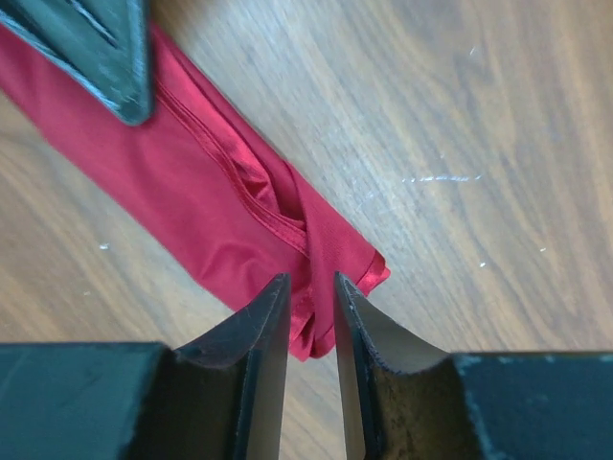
Question: Range to the spot at pixel column 520, row 324?
A) 52.0cm B) 16.0cm C) 23.7cm D) 35.1cm
Answer: C

Question: Which is the more faraway one, the spot at pixel column 20, row 166 or the spot at pixel column 374, row 424?
A) the spot at pixel column 374, row 424 B) the spot at pixel column 20, row 166
Answer: B

Question: How far does the camera sit from the spot at pixel column 101, row 177?
A) 18.9cm B) 12.7cm C) 28.2cm
Answer: A

Question: Estimate depth: the spot at pixel column 369, row 98.
A) 32.3cm B) 19.9cm C) 12.2cm
Answer: B

